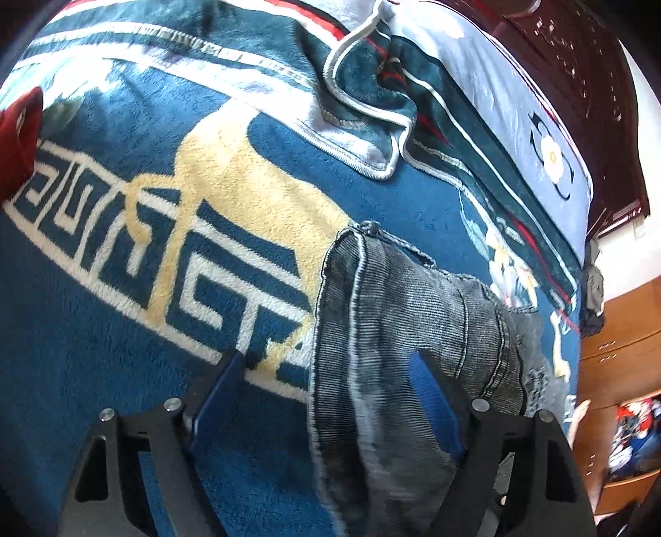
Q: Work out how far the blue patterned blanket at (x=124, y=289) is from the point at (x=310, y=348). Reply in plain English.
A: The vector from the blue patterned blanket at (x=124, y=289) to the point at (x=310, y=348) has a length of 96mm.
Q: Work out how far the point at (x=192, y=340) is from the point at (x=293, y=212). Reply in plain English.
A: The vector from the point at (x=192, y=340) to the point at (x=293, y=212) has a length of 92mm.
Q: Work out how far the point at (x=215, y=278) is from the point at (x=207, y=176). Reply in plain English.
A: The vector from the point at (x=215, y=278) to the point at (x=207, y=176) has a length of 63mm.
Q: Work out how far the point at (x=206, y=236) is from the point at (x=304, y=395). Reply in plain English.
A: The vector from the point at (x=206, y=236) to the point at (x=304, y=395) has a length of 92mm.
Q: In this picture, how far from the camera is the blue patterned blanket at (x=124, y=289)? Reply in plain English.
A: The blue patterned blanket at (x=124, y=289) appears at a camera distance of 87mm.
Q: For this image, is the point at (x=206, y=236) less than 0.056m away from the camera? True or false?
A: False
